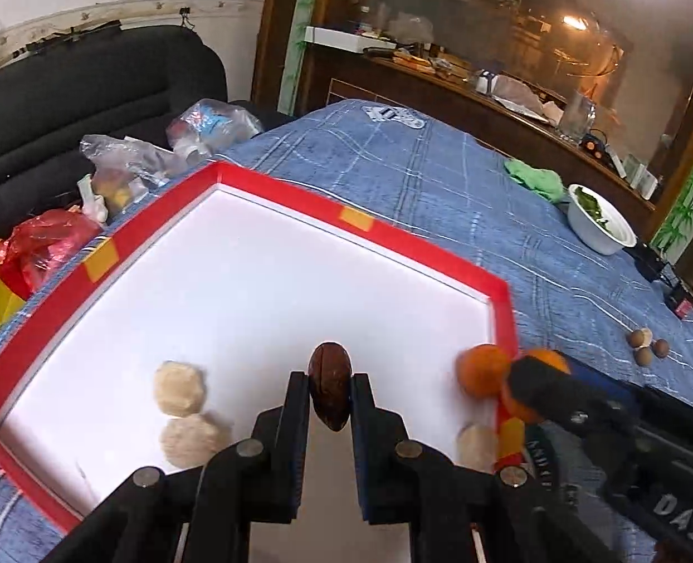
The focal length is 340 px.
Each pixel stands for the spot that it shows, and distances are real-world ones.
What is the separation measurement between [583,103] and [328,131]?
737 mm

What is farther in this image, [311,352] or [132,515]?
[311,352]

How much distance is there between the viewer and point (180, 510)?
0.059m

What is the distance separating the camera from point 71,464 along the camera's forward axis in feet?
0.330

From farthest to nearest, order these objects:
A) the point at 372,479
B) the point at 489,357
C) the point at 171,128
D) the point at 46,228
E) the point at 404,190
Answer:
the point at 171,128 → the point at 46,228 → the point at 404,190 → the point at 489,357 → the point at 372,479

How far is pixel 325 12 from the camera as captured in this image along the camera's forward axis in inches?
34.70

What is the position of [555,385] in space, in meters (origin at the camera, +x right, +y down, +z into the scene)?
(0.078, 0.038, 0.107)

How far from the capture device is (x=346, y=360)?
0.123 m

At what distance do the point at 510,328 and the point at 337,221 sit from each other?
5.94 inches

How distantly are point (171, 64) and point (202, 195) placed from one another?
3.116ft

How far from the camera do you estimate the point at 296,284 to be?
22.0 cm

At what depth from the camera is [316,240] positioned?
25.9 cm

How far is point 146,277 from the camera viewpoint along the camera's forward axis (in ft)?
0.609

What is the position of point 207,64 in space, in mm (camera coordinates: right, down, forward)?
(-459, -744, 929)

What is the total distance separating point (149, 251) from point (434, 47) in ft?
3.763

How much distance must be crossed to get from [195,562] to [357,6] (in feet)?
4.545

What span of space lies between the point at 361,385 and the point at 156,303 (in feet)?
0.442

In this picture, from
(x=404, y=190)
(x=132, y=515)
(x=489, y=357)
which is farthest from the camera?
(x=404, y=190)

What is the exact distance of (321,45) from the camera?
0.944m

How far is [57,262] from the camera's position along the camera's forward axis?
17.27 inches

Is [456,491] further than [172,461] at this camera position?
No

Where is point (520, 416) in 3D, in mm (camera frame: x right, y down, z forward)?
(78, 59, 130)
